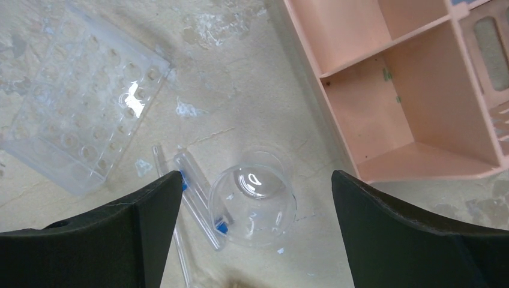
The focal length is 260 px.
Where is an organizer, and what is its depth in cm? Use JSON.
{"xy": [101, 74], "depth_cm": 23.0}
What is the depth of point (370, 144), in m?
0.220
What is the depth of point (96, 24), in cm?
22.3
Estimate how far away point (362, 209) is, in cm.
10.5
